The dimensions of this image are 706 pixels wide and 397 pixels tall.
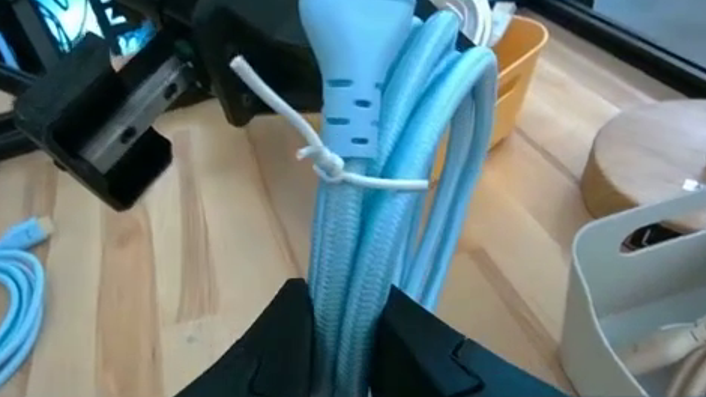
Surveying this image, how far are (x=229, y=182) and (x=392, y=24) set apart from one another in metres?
0.342

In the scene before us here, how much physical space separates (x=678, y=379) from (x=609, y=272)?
54mm

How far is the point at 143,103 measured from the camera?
14.6 cm

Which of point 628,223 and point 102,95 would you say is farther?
point 628,223

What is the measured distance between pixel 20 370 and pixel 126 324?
7.2cm

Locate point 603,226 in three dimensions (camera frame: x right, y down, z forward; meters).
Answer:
(0.112, 0.013, 0.233)

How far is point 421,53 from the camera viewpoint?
97 millimetres

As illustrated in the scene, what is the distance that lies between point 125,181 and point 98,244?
245 millimetres

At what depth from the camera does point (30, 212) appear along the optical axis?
0.408m

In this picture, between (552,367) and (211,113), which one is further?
(211,113)

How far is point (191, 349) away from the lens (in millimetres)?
291

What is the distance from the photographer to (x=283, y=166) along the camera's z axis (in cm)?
42.1

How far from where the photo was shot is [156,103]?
0.151 meters

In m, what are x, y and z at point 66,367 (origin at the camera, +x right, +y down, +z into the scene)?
(-0.182, 0.108, 0.287)

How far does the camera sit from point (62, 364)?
11.37 inches

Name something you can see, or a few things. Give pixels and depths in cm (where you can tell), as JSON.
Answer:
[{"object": "bundled strands", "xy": [343, 307]}, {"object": "plug", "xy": [347, 44], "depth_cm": 8.7}]

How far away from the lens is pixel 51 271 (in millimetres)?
351

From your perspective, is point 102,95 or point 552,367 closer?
point 102,95
